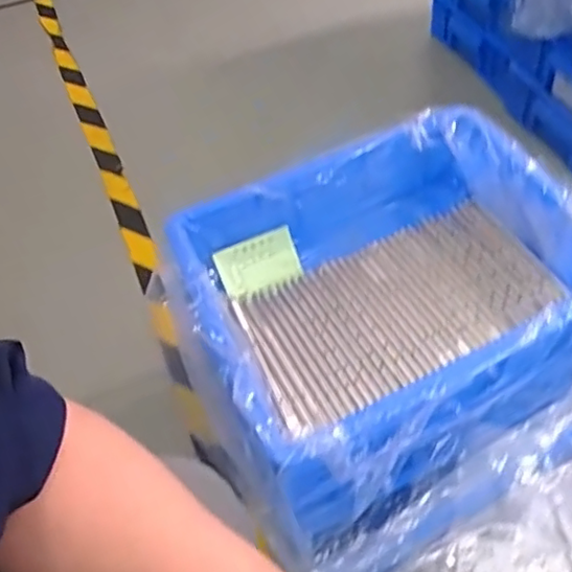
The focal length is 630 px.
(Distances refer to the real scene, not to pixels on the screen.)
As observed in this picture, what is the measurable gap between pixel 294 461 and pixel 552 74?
88.7 centimetres

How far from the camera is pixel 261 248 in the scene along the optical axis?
0.747 meters

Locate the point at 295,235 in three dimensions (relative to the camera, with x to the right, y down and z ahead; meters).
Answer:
(0.012, -0.064, 0.769)

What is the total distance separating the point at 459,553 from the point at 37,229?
5.423 feet

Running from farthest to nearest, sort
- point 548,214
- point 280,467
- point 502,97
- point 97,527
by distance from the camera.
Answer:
1. point 502,97
2. point 548,214
3. point 280,467
4. point 97,527

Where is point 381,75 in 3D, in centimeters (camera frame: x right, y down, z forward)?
(24.0, -52.9, 151.5)

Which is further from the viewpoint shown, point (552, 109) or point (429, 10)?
point (429, 10)

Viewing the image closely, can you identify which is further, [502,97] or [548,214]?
[502,97]

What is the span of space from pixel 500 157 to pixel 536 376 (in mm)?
267

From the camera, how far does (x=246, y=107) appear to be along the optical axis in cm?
157.9

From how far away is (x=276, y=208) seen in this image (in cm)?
72.3

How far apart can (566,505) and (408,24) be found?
109.0 cm

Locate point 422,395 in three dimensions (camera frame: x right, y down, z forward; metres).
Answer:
(0.117, 0.091, 0.547)

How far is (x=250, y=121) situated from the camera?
1.600 meters

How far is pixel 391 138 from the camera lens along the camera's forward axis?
29.33 inches

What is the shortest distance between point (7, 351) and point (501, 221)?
0.622m

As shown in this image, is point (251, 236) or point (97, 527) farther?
point (251, 236)

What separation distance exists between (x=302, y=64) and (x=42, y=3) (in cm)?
74.5

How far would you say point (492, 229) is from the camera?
803 mm

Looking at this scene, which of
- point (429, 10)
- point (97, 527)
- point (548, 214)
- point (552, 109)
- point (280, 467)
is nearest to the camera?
point (97, 527)

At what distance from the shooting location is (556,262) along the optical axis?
28.07 inches

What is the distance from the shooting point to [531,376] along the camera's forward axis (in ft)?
2.039

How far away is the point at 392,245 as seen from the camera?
2.501ft
